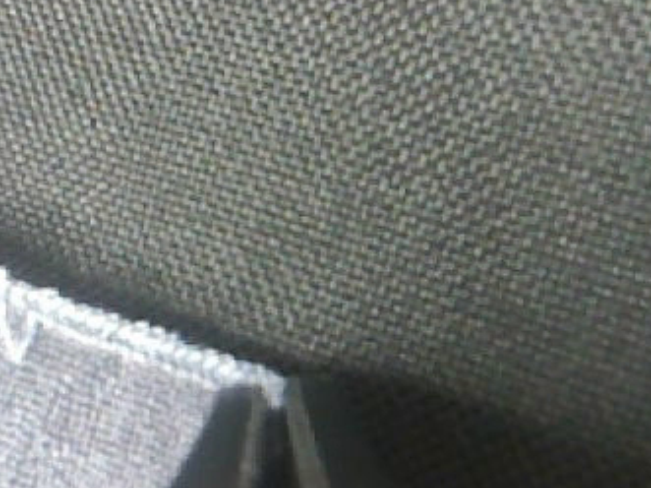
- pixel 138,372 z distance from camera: 11.9 cm
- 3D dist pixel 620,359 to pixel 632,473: 1.2 cm
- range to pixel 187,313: 11.9 cm
